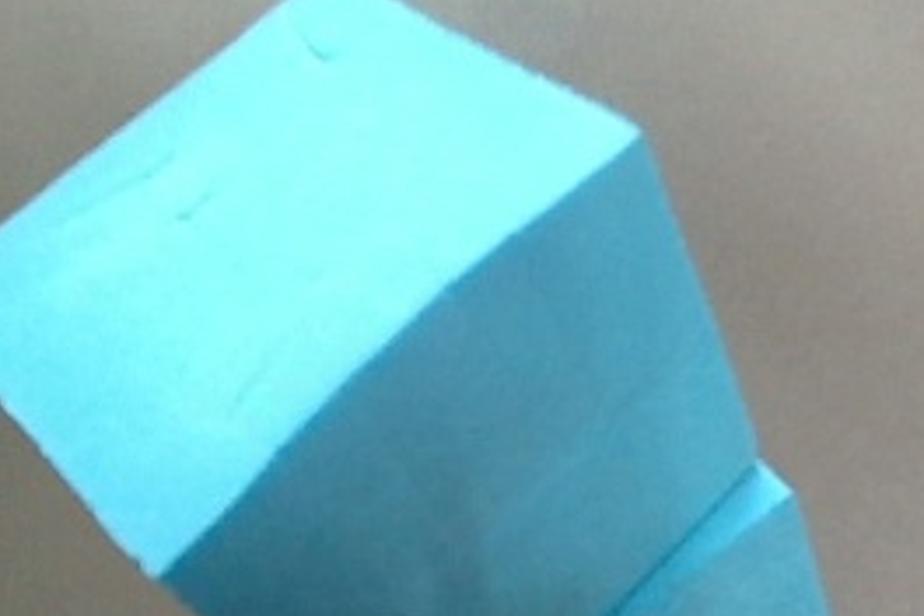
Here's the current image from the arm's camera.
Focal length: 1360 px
need width of the sky-blue block at (355, 330)
A) 16 cm B) 34 cm C) 8 cm
C
